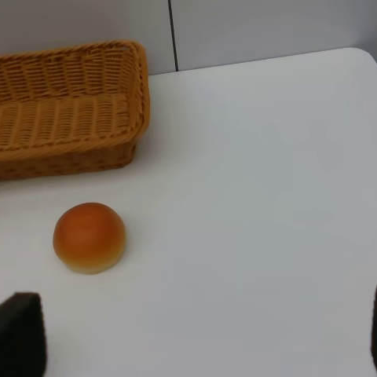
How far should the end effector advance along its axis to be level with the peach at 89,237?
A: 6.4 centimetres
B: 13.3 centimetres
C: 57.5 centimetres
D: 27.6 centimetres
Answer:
D
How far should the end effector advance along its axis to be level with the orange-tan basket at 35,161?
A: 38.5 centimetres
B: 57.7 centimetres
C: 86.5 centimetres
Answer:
A
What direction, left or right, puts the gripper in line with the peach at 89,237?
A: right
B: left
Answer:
B
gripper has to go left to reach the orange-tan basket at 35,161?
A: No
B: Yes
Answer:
B
